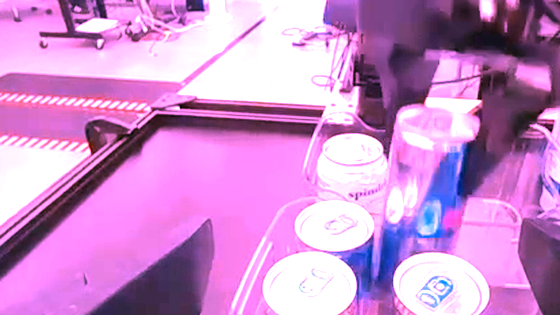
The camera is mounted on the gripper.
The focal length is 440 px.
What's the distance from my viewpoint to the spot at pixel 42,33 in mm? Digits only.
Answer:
4766
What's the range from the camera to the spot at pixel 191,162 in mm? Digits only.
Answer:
668
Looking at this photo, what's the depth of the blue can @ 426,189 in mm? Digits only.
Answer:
248
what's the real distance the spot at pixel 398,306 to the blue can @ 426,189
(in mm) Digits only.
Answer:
68
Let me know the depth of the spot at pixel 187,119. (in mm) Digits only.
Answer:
782
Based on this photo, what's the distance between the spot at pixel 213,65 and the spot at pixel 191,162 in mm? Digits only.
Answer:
3312
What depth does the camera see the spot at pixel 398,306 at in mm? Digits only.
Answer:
232
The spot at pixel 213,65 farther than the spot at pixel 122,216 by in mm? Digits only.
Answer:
3293
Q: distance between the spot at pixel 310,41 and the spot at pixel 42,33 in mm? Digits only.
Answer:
2731
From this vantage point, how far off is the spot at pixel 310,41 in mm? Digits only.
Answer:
4322
